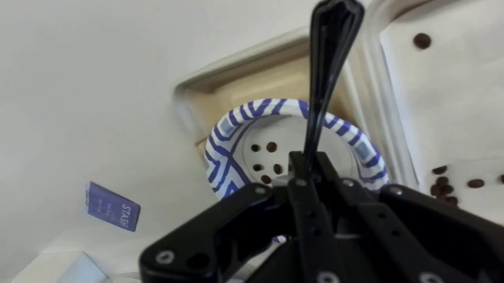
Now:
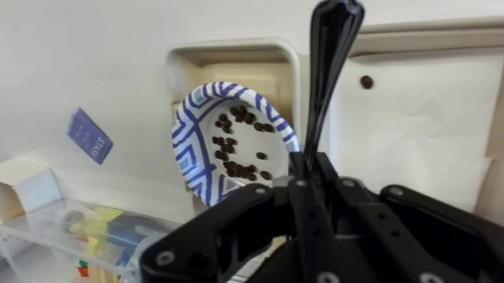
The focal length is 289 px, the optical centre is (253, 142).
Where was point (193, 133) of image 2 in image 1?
[230, 168]
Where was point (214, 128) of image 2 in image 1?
[251, 154]
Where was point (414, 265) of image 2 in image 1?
on the gripper
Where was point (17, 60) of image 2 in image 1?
[7, 156]
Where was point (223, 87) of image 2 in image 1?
[255, 107]
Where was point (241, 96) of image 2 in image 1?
[282, 111]
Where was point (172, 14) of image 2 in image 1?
[160, 47]
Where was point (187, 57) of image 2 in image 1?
[194, 87]
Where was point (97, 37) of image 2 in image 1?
[84, 102]
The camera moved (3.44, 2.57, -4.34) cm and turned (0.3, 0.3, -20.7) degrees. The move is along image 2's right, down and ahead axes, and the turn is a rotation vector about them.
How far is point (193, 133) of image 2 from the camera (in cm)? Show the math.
Match in image 1: (230, 168)
Lens distortion: small
Corrected for the turn = (230, 168) rotated by (-0.3, -0.3, 20.7) degrees = (221, 159)
Disparity in x = 221 - 193 = 28 px
Pixels from centre = 221 - 253 = -32 px
Depth = (focal length * move right - pixels from centre * move ahead) / disparity = (289 * 3.44 - (-32) * (-4.34)) / 28 = (994.16 - 138.88) / 28 = 855.28 / 28 = 30.5 cm
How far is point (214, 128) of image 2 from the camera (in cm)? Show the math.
Match in image 1: (251, 154)
Lens distortion: small
Corrected for the turn = (251, 154) rotated by (-0.3, -0.3, 20.7) degrees = (245, 154)
Disparity in x = 245 - 214 = 31 px
Pixels from centre = 245 - 253 = -8 px
Depth = (focal length * move right - pixels from centre * move ahead) / disparity = (289 * 3.44 - (-8) * (-4.34)) / 31 = (994.16 - 34.72) / 31 = 959.44 / 31 = 30.9 cm
